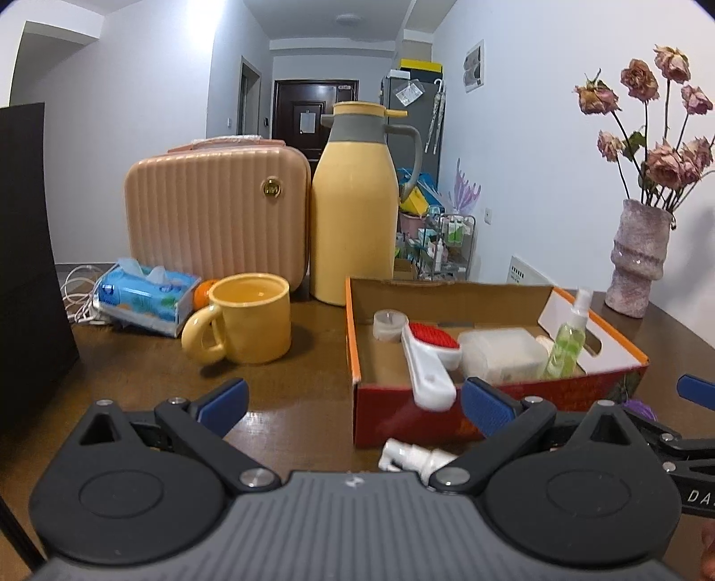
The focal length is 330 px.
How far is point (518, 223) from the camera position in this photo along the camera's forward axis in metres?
1.475

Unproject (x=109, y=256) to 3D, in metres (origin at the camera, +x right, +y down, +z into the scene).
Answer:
(-2.369, -0.402, 2.555)

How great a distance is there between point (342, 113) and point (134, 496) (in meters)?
0.498

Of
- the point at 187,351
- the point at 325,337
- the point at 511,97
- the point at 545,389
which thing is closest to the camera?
the point at 545,389

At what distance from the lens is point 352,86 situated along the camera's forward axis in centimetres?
394.7

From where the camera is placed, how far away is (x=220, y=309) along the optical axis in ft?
1.090

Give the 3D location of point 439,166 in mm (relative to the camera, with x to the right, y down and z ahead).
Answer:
(751, -1199, 2797)

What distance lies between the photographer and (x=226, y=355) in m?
0.361

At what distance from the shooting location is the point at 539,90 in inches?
44.64

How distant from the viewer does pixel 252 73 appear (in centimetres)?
310.0

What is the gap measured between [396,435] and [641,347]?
0.492m

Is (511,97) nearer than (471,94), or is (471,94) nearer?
(511,97)

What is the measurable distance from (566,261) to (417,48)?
315.7 centimetres

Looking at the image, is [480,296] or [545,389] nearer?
[545,389]

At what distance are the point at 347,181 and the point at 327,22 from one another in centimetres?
395.6

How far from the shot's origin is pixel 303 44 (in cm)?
347.7

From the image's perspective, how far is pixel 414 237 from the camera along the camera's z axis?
261.3 cm

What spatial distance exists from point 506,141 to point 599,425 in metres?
1.867

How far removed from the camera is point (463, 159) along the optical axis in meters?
2.227

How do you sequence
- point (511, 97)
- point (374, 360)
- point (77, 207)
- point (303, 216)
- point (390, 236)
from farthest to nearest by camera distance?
point (77, 207)
point (511, 97)
point (390, 236)
point (303, 216)
point (374, 360)

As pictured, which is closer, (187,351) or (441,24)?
(187,351)

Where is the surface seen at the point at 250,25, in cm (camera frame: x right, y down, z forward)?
(-116.0, -300.2, 262.3)

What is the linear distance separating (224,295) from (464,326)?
1.085 ft
